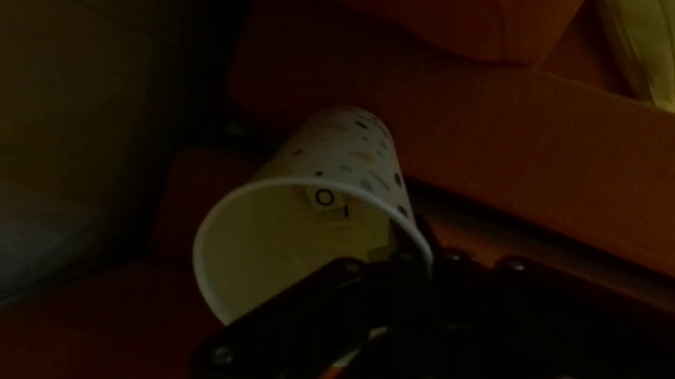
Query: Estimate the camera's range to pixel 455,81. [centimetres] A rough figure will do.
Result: 22
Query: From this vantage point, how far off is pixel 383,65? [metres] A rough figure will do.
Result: 0.23
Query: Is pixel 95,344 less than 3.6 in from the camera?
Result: No
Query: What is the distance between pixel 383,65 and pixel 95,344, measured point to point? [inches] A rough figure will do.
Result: 8
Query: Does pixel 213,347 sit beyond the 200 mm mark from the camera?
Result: No
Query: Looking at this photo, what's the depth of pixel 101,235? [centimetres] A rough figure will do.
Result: 27
